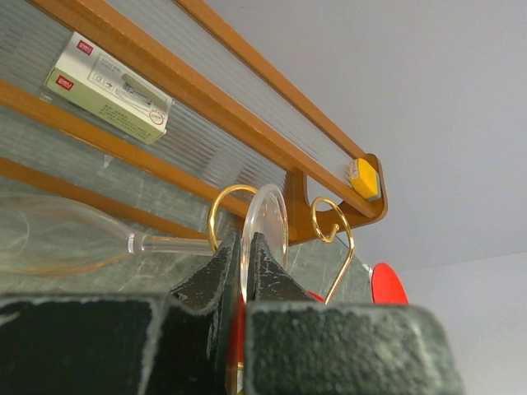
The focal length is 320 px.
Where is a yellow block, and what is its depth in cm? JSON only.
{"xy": [363, 174], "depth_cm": 41.4}
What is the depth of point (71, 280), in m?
0.41
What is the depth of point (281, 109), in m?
0.35
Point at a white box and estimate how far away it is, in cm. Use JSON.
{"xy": [86, 76], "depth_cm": 29.7}
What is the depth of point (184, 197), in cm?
58.0
